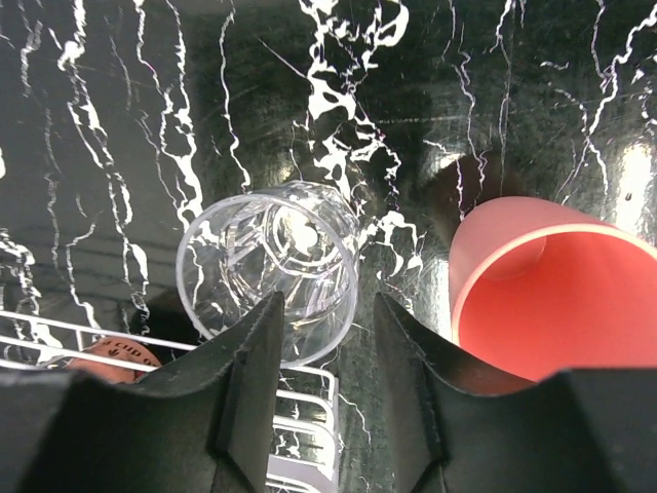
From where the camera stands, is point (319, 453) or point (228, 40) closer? point (228, 40)
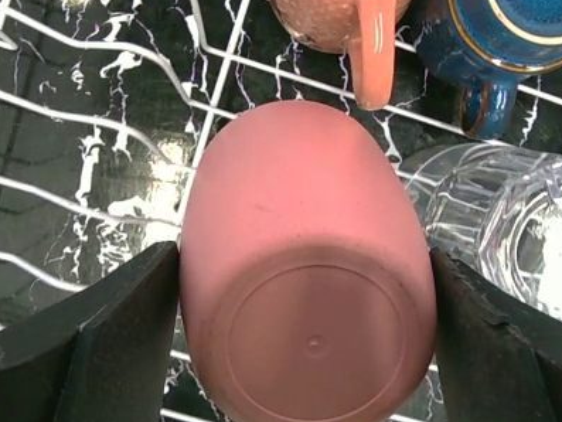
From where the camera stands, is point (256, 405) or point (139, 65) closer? point (256, 405)
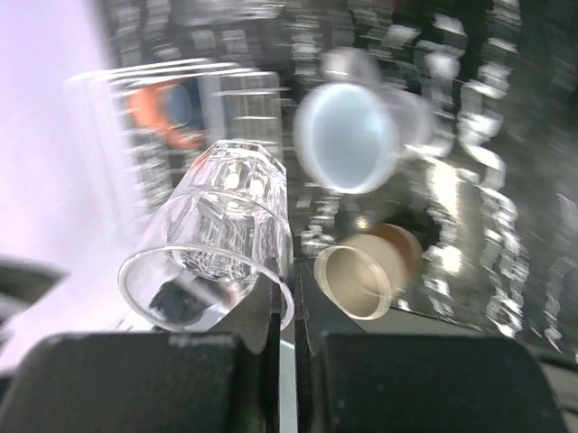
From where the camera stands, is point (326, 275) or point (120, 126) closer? point (326, 275)
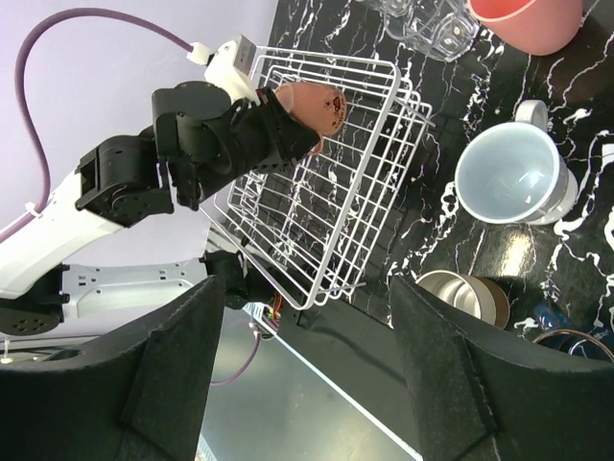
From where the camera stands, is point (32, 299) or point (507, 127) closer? point (507, 127)
